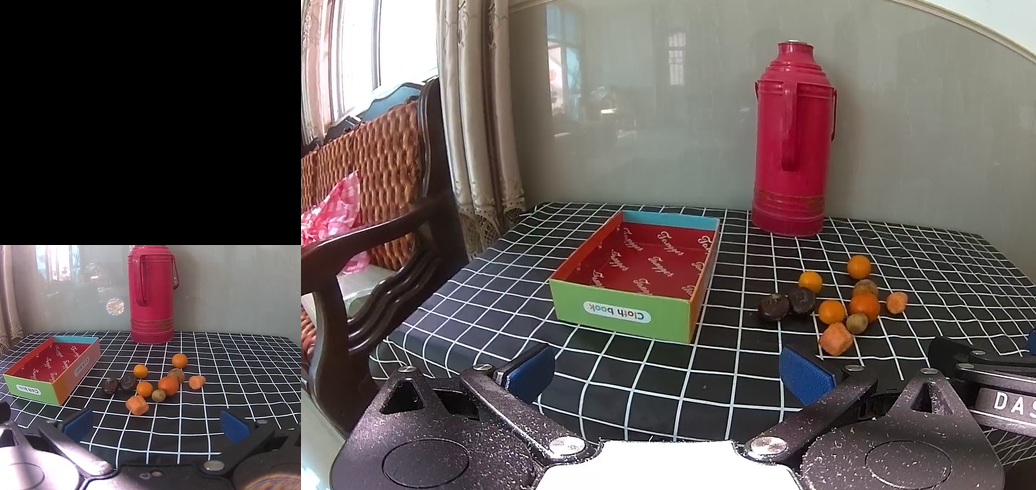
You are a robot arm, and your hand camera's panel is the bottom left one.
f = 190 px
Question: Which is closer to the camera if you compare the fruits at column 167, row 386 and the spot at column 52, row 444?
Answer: The spot at column 52, row 444

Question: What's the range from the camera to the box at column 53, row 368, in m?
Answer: 0.494 m

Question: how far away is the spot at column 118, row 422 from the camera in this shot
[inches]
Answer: 12.9 in

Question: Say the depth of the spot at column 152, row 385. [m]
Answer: 0.425 m

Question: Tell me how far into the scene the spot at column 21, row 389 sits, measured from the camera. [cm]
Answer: 36.4 cm

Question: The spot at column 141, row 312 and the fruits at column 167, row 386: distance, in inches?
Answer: 11.7 in

